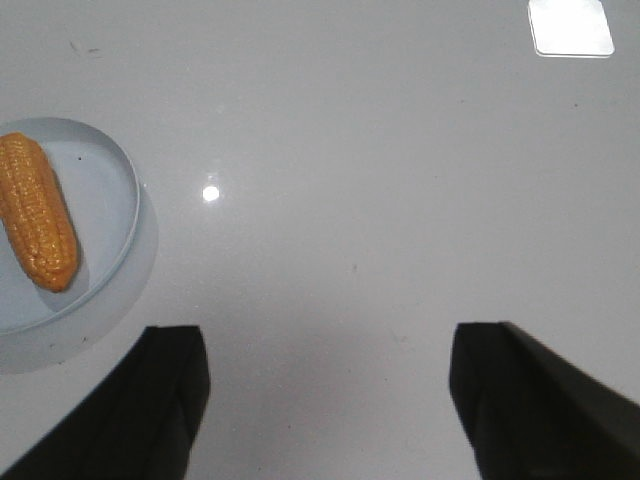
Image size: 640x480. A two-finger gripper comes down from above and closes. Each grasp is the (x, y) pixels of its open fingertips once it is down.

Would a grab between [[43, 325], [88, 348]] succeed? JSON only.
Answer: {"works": false, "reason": "misses"}

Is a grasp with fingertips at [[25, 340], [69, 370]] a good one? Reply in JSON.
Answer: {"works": false, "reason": "misses"}

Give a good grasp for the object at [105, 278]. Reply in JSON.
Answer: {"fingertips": [[101, 262], [128, 278]]}

